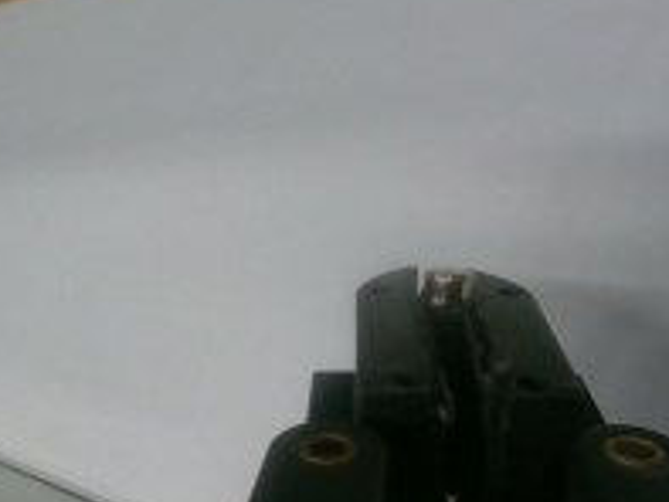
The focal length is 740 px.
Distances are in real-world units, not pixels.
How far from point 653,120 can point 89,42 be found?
0.767 ft

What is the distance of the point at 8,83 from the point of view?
1.082 feet

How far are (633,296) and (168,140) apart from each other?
0.16 meters

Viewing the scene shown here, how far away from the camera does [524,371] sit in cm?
7.5

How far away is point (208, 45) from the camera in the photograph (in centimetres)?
25.0

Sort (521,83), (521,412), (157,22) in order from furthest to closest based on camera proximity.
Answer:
(157,22)
(521,83)
(521,412)

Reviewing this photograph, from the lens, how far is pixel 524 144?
157 mm

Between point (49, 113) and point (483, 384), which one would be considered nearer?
point (483, 384)

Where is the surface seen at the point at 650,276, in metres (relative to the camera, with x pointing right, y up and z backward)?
(0.055, -0.004, -0.127)

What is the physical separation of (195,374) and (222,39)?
0.393 feet

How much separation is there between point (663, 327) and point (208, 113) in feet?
0.50

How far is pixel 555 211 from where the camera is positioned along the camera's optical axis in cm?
14.5

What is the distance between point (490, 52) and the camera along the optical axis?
0.576ft

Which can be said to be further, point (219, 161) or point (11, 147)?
point (11, 147)

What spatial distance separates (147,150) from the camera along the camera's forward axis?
0.789 feet

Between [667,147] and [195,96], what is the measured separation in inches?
5.91

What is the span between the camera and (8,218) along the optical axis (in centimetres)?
27.1

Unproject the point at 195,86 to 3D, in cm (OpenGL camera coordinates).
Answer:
(-4.4, 5.2, -24.2)

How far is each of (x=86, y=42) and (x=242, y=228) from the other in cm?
15.4

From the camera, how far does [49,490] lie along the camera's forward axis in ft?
0.62

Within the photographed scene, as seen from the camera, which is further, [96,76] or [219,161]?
[96,76]

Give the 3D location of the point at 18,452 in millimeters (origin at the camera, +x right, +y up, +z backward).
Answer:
(-87, -56, -203)

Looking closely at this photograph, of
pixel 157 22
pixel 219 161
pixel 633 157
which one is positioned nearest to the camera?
pixel 633 157
